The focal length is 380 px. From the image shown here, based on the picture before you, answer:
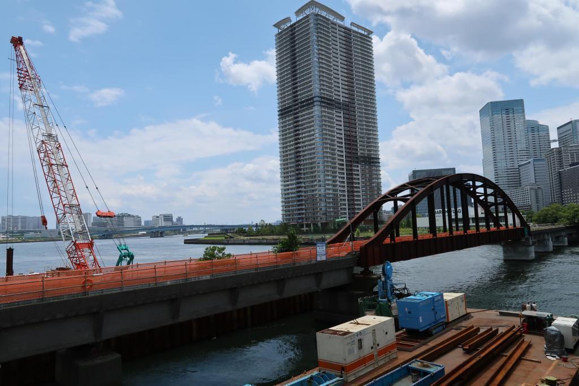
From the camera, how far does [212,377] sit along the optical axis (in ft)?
79.0

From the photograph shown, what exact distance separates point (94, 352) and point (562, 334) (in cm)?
2487

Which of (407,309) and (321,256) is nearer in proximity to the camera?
(407,309)

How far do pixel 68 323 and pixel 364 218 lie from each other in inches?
1313

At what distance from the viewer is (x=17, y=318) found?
661 inches

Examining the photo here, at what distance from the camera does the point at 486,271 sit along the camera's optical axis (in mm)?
70562

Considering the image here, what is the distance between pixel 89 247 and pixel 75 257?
3.33m

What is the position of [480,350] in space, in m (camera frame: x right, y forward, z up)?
(10.24, 20.47, -8.41)

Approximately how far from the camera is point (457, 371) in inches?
703

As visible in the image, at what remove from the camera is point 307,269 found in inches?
1191

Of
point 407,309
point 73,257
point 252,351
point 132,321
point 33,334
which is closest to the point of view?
point 33,334

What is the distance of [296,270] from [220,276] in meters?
6.68

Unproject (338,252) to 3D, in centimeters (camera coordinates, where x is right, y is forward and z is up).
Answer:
(445, 3481, -540)

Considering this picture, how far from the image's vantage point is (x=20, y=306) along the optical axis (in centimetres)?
1708

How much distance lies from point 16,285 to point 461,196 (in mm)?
56668

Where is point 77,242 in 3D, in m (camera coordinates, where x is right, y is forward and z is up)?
(-35.84, 64.56, -8.30)

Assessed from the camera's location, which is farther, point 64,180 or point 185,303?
point 64,180

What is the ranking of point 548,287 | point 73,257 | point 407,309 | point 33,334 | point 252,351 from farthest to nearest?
point 73,257 > point 548,287 > point 252,351 > point 407,309 > point 33,334

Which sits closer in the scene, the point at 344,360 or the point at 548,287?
the point at 344,360

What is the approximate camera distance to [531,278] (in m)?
59.9

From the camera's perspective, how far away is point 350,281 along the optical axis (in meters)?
34.8

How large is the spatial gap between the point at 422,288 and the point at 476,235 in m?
13.8

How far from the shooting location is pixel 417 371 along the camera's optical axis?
59.4 feet
